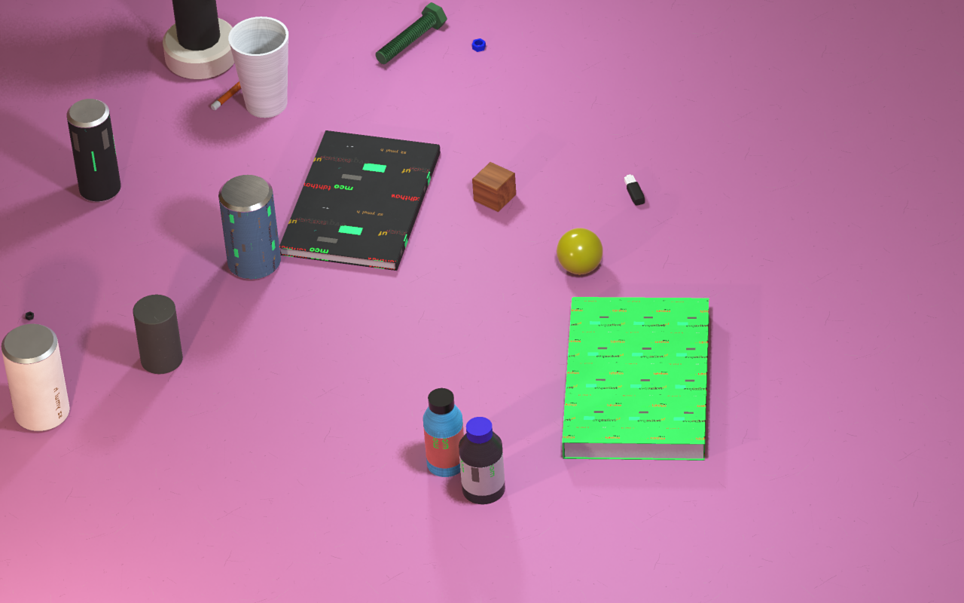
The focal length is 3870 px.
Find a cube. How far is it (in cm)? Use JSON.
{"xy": [494, 186], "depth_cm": 480.0}
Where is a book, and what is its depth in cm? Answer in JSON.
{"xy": [636, 379], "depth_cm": 456.3}
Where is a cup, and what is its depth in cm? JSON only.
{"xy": [261, 64], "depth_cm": 489.6}
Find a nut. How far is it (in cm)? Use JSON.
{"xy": [478, 44], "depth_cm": 505.3}
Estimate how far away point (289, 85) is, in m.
5.015
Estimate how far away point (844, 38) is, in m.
5.025
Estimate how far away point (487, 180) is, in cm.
480.9
